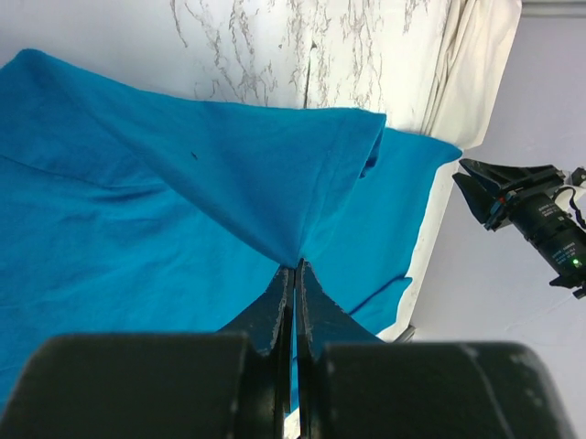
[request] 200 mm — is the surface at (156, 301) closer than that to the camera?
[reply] no
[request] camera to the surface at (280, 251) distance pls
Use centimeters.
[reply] around 14.1 cm
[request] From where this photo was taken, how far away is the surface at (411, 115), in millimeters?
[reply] around 456 mm
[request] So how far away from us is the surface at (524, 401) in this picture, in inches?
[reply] around 1.2 in
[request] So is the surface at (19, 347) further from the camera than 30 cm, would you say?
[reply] no
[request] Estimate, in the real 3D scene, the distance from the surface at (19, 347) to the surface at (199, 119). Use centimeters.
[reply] around 14.8 cm
